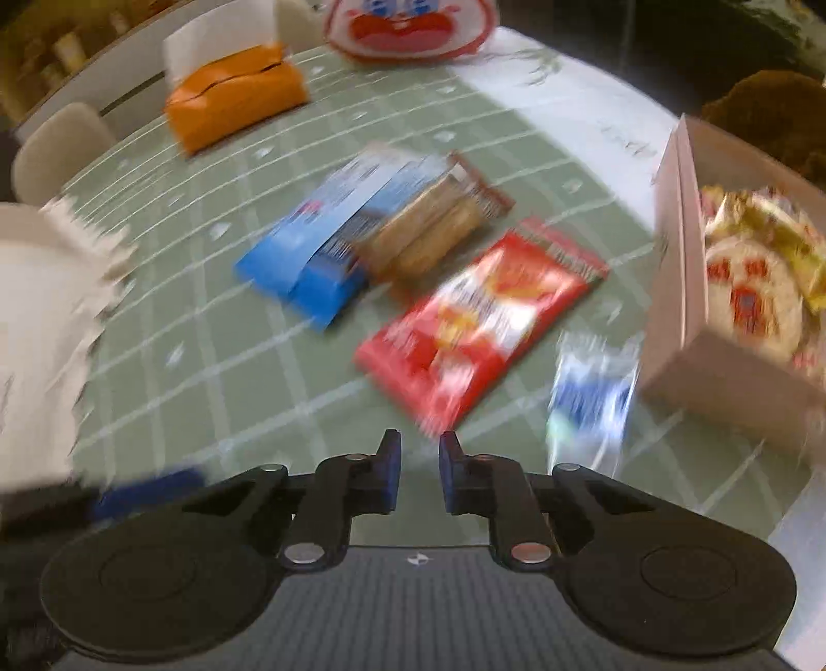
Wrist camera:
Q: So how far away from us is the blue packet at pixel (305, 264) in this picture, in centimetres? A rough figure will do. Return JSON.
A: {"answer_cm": 22}
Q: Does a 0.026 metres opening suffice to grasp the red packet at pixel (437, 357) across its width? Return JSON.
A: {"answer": false}
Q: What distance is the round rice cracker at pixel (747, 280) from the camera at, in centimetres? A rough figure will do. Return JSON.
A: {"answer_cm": 15}
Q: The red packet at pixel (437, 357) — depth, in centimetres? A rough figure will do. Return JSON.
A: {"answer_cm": 19}
